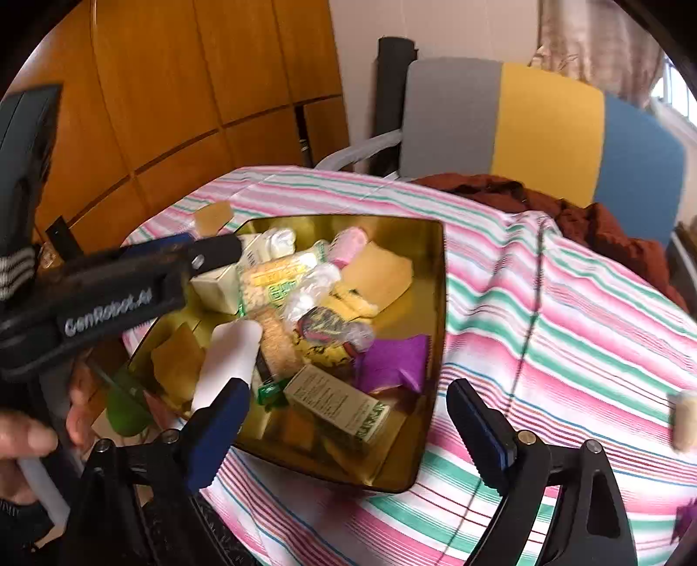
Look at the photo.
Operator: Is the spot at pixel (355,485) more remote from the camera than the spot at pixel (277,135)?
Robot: no
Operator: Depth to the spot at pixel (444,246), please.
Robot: approximately 9.7 in
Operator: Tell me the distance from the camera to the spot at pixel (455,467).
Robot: approximately 6.3 in
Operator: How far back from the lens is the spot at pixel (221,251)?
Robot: approximately 5.3 in
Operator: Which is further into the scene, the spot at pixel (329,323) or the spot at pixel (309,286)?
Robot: the spot at pixel (309,286)
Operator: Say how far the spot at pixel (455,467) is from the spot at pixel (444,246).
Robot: approximately 7.8 in
